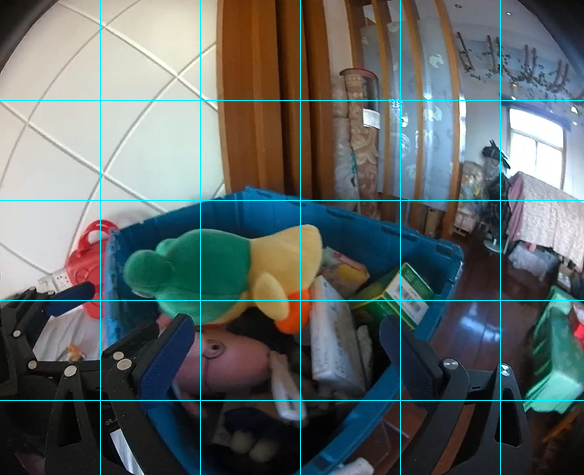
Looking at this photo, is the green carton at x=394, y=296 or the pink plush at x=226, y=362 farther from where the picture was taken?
The green carton sits farther back.
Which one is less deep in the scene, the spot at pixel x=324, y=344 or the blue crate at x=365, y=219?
It looks like the spot at pixel x=324, y=344 is nearer.
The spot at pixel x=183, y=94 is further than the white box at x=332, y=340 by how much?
The spot at pixel x=183, y=94 is 40.3cm farther back.
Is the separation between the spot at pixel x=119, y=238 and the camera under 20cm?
No
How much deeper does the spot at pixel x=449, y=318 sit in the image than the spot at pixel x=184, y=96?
by 80.4cm
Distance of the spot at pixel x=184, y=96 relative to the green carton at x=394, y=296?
I'd say 83.9cm.
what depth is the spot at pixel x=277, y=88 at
About 64.9cm from the camera.
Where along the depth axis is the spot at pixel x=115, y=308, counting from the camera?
About 17.6cm.
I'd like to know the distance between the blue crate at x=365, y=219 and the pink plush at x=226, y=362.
30.1cm or so.
